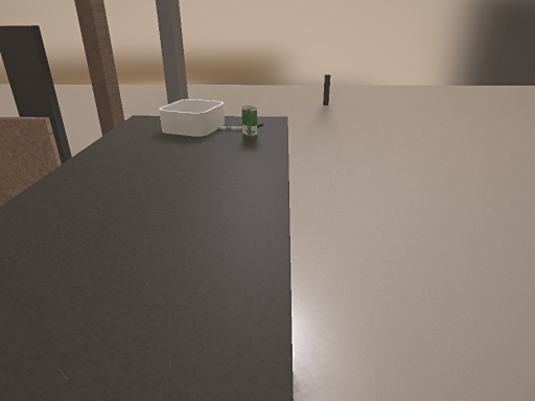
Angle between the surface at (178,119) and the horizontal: 90 degrees
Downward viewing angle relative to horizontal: 27 degrees
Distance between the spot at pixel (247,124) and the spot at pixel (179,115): 8.1 in
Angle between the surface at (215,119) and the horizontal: 90 degrees
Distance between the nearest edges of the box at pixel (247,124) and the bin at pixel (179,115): 4.2 in
